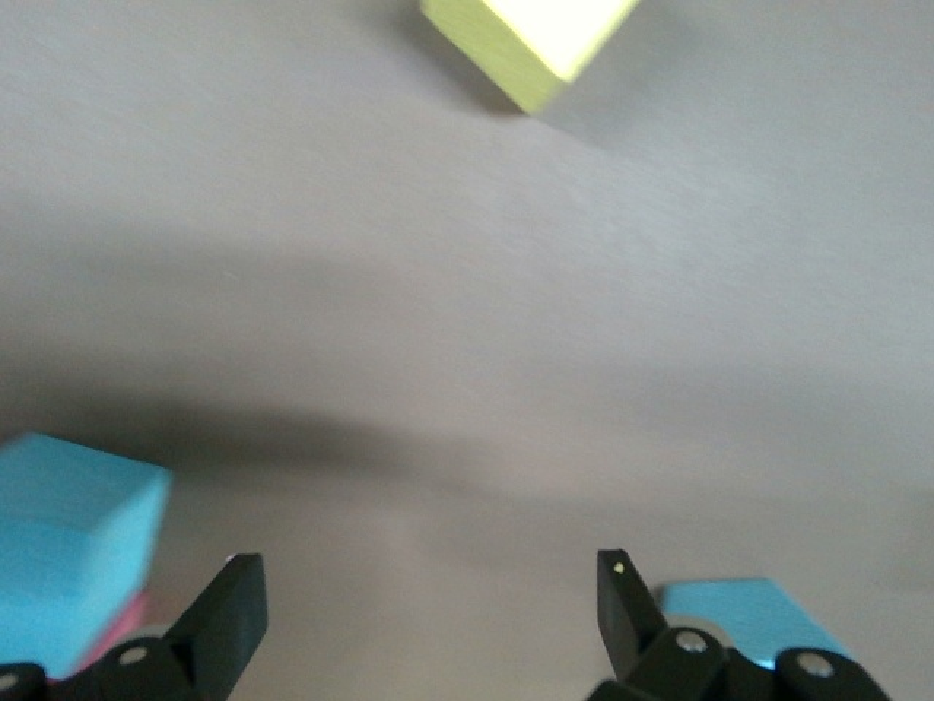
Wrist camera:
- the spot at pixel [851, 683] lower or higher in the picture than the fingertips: Lower.
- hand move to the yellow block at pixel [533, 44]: Right: 3cm; up: 16cm; forward: 4cm.
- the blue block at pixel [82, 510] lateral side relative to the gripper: Left.
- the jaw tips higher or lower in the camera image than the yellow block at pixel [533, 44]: Lower.
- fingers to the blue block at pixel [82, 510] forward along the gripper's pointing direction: 4cm.
